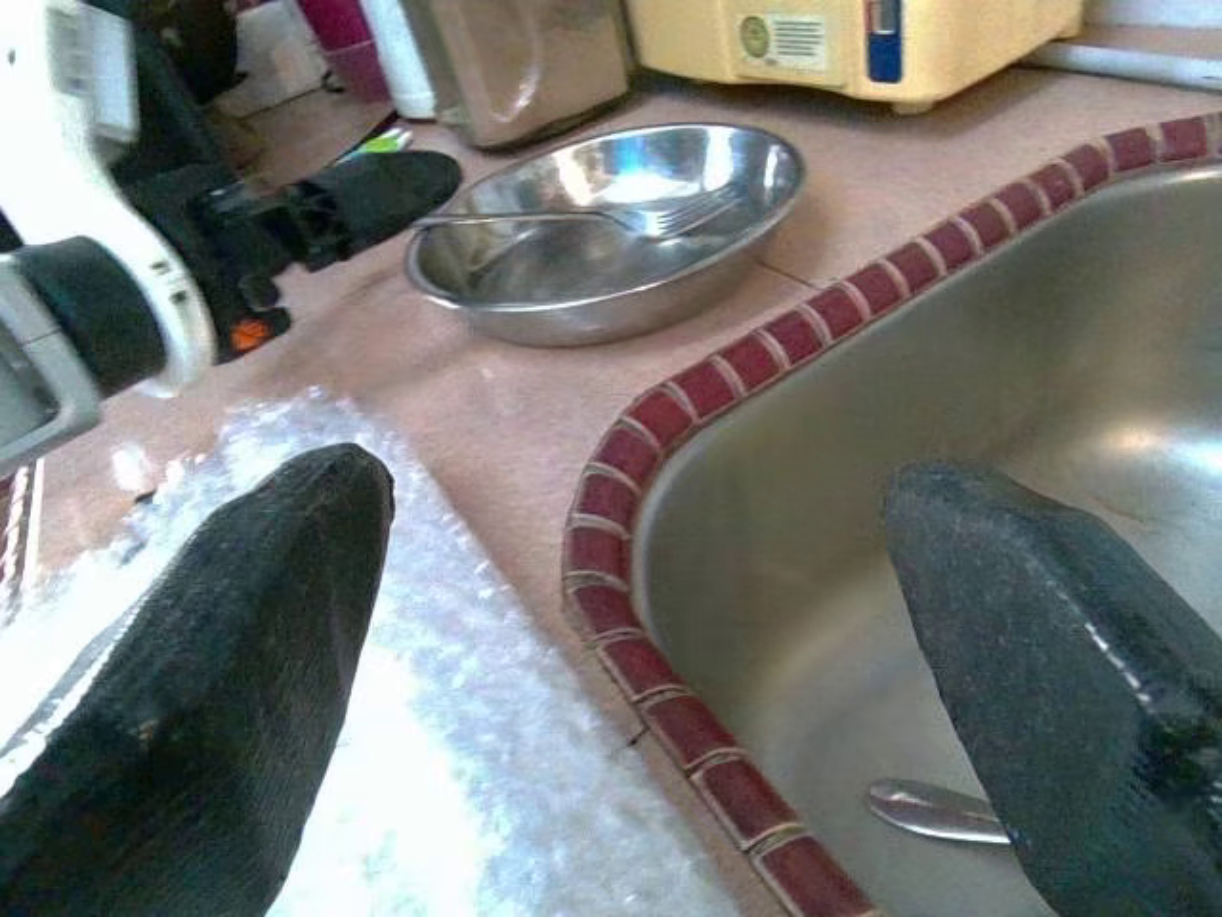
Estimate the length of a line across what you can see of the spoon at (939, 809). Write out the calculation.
Actual size ≈ 2.0 cm
Edges: (932, 839), (945, 787)
Apparent size = √((945 - 932)² + (839 - 787)²) = 54 px
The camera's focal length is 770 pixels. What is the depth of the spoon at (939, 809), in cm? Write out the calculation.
Depth = focal length · actual size / apparent size = 770 · 2.0 / 54 = 28.5 cm
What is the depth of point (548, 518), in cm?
22.0
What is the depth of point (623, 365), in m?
0.270
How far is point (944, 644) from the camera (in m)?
0.087
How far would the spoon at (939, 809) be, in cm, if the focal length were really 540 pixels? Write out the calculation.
Depth = focal length · actual size / apparent size = 540 · 2.0 / 54 = 20.0 cm
